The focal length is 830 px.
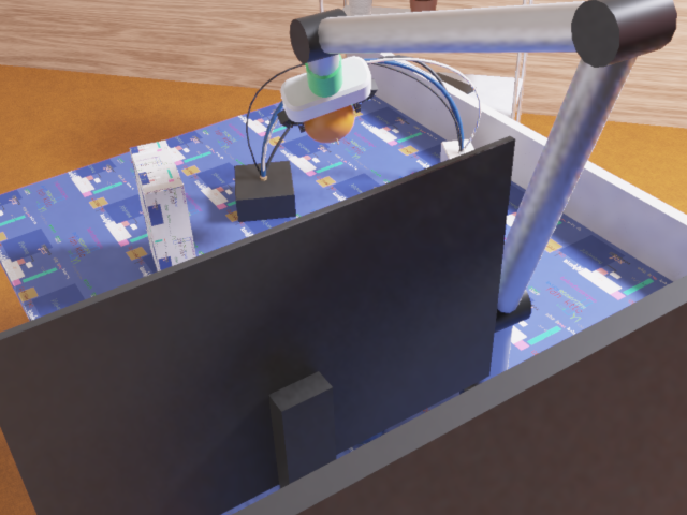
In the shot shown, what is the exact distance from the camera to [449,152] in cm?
152.9

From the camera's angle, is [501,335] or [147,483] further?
[501,335]

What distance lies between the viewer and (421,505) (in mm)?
544

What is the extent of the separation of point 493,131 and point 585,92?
32.14 inches

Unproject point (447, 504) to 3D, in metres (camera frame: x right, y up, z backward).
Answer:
(0.069, -0.165, -0.562)

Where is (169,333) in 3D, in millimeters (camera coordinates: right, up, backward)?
(-142, -62, -670)

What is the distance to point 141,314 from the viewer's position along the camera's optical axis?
2.114ft

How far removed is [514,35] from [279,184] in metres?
0.765

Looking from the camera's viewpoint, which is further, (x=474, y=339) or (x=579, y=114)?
(x=474, y=339)

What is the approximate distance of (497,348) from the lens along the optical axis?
1.055 m

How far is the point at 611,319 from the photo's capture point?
592 mm

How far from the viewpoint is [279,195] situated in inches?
57.61

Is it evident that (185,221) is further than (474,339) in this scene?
Yes

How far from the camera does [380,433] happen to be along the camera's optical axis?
1.090 meters

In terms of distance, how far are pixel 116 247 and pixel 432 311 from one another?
768 millimetres

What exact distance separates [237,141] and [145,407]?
1.091 meters

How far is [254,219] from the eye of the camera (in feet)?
4.877
